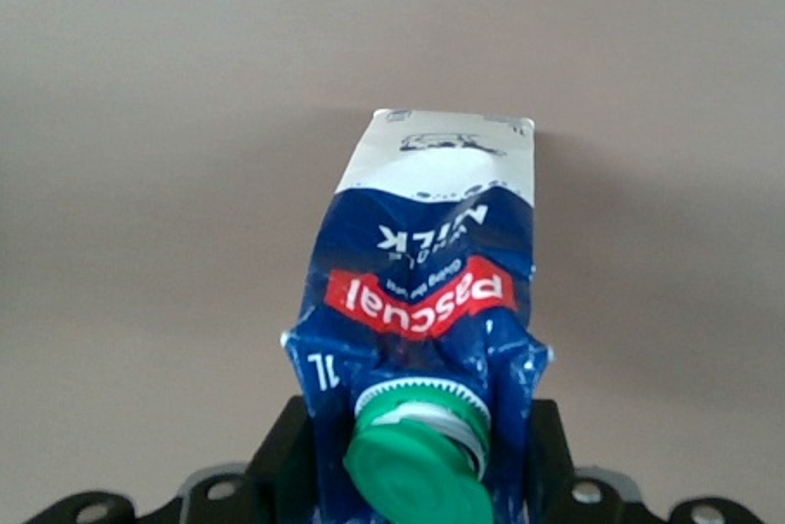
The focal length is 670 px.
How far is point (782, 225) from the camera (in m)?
0.38
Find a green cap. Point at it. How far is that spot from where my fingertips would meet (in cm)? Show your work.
Where the fingertips would meet: pixel (427, 436), depth ≈ 16.4 cm
Green cap: pixel (419, 450), depth ≈ 13.5 cm
Ahead = object depth - fingertip depth = 13.5 - 16.4 = -2.9 cm
Right of the fingertips ≈ 0.0 cm
Down from the fingertips ≈ -0.8 cm
Straight-line distance = √(ahead² + right² + down²) = √((-2.9)² + 0.0² + (-0.8)²) = 3.0 cm
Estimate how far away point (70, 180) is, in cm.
38.6
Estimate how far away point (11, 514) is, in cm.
43.3
